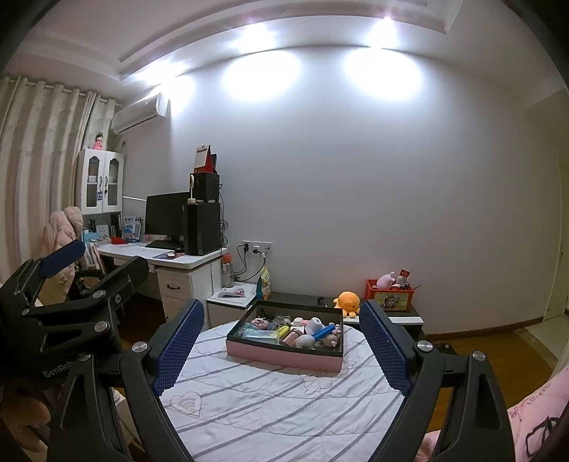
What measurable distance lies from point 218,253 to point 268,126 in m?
1.031

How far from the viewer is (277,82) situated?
4.675 ft

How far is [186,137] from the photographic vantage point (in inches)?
66.17

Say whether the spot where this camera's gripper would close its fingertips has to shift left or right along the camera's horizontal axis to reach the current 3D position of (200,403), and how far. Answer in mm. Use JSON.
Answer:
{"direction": "left", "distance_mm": 149}

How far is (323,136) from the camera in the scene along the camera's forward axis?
4.680ft

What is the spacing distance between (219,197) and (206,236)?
0.377 metres

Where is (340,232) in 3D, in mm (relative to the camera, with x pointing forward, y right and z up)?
(1507, 424, 74)

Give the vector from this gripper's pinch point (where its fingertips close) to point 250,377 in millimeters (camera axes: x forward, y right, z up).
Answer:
(274, -64, -251)

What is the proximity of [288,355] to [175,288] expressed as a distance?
1.070 meters

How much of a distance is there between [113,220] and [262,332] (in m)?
2.468

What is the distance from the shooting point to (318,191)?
1499 mm

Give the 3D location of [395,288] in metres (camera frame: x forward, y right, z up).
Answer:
(1.311, 0.777, -0.305)

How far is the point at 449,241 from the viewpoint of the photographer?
130.9cm

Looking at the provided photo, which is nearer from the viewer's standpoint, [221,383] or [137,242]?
[221,383]

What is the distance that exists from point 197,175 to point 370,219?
48.93 inches

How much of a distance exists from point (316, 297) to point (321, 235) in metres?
0.455

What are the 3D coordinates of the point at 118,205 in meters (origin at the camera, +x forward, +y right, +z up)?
(1.943, -1.812, 0.429)

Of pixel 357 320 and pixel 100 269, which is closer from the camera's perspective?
pixel 357 320

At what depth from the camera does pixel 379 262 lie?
146.9cm

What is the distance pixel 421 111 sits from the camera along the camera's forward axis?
1201 millimetres

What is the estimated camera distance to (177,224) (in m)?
1.616

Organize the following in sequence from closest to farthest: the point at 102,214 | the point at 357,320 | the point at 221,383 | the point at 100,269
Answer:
the point at 221,383 < the point at 357,320 < the point at 100,269 < the point at 102,214

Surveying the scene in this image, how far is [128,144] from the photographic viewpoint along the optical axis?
1.884 m

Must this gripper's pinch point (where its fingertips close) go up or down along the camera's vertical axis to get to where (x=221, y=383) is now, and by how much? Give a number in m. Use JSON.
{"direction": "down", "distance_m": 0.254}

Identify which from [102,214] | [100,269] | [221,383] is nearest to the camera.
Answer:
[221,383]

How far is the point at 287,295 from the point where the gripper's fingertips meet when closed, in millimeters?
1531
